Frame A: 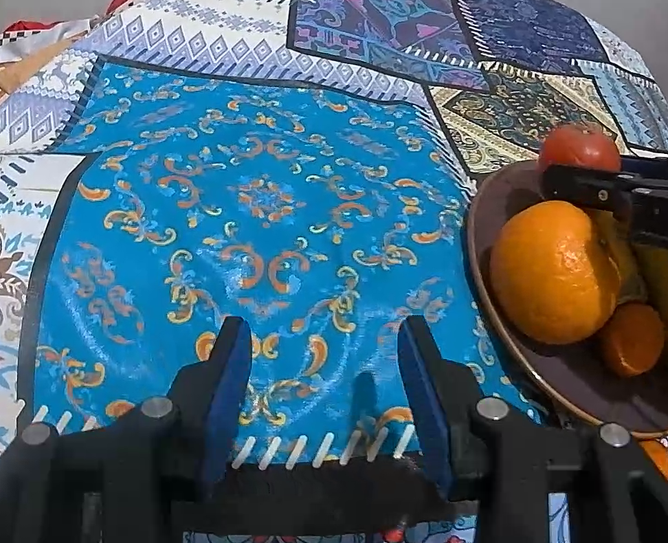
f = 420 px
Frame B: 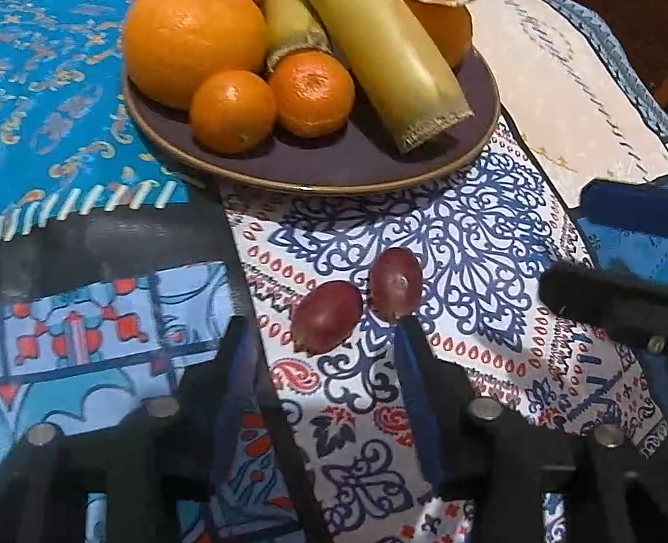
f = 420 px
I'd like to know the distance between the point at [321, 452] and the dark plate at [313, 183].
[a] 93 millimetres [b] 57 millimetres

a

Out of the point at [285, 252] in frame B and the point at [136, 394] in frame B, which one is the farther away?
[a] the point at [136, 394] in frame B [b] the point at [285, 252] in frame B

b

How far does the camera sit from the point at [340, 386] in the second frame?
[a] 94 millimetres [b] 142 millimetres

b

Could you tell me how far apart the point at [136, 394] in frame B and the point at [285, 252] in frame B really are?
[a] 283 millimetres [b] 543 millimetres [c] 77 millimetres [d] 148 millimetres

c

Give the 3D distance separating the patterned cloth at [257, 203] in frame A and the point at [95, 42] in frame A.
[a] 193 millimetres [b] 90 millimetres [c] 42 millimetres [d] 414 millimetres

a

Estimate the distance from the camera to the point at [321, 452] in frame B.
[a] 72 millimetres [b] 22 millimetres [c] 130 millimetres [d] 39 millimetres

c

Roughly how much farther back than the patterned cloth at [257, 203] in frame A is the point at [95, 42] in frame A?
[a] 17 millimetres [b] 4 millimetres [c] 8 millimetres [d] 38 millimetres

d

